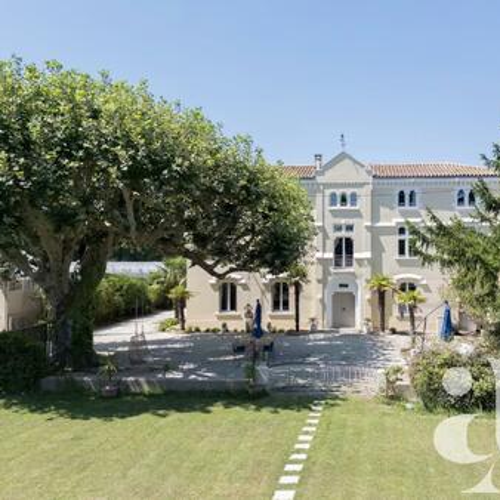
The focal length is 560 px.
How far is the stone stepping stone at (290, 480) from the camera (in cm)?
912.5
